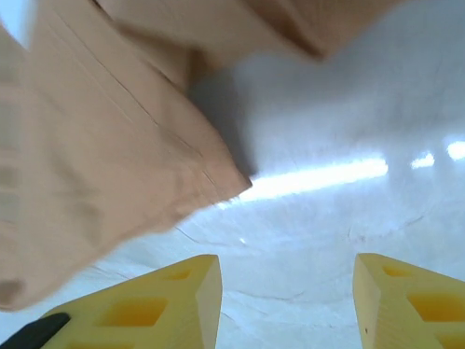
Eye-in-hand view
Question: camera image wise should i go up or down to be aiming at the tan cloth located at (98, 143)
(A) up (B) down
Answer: A

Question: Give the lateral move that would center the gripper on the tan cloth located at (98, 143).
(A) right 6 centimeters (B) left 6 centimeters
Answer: B

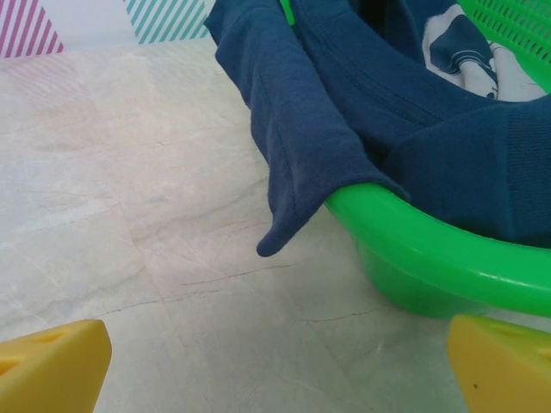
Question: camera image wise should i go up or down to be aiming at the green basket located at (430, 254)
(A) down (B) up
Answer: B

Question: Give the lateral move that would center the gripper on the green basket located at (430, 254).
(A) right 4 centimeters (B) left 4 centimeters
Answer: A

